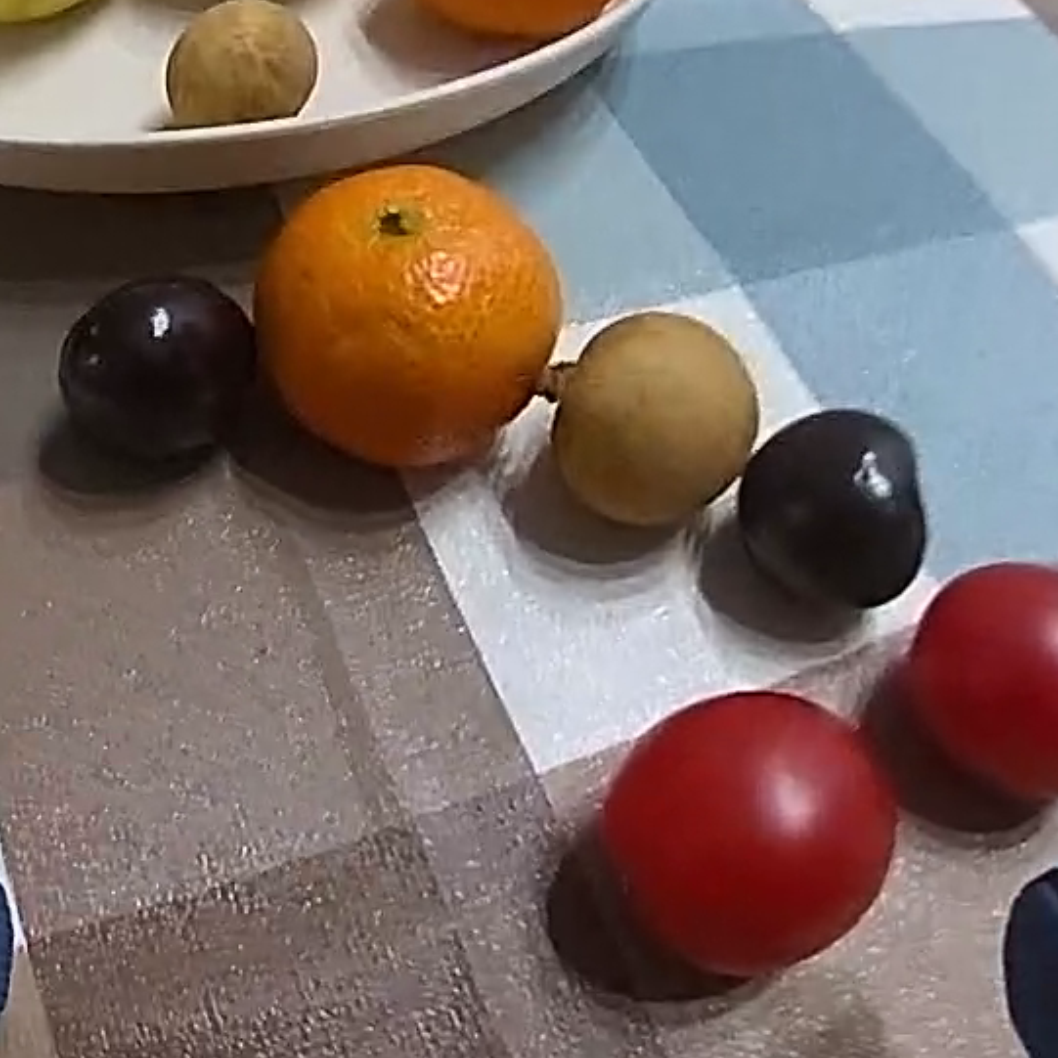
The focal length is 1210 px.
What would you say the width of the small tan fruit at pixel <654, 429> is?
roughly 28 mm
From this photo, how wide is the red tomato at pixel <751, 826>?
About 30 mm, judging by the image.
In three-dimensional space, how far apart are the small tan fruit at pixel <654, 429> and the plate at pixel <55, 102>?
About 129 mm, straight-line.
